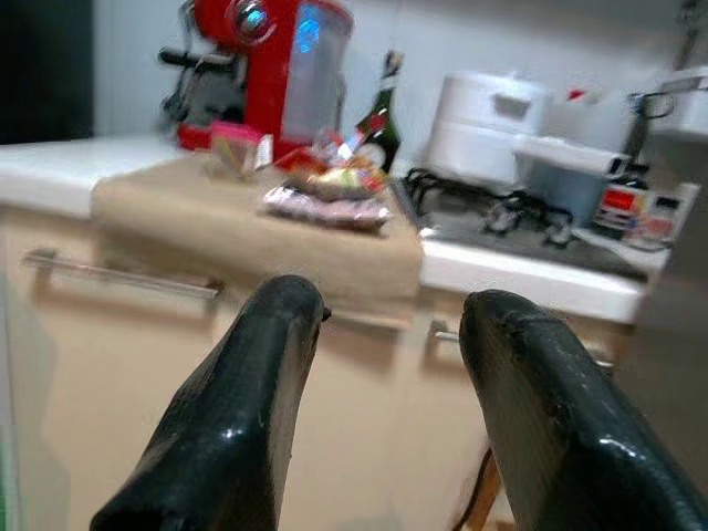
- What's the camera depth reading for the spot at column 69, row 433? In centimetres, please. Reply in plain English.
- It's roughly 55.7 centimetres from the lens.
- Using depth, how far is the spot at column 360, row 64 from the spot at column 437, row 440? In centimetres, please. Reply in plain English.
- That's roughly 72.8 centimetres.
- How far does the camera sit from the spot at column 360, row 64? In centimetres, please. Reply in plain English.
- Its depth is about 91.4 centimetres.
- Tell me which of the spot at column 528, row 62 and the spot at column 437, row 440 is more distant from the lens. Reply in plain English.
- The spot at column 528, row 62, by depth.
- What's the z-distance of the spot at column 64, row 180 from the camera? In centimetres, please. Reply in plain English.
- 44.2 centimetres, roughly.
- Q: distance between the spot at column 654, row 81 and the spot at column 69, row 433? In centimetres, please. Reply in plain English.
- Around 118.5 centimetres, point to point.
